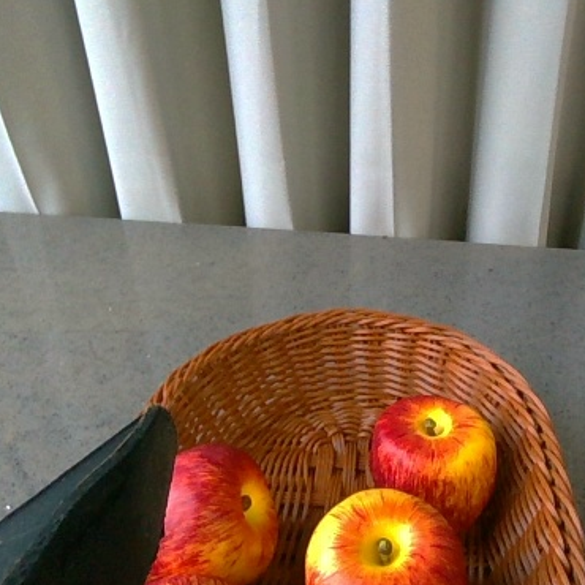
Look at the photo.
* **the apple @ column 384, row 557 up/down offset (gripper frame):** down 0.16 m
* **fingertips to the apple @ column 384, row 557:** 0.19 m
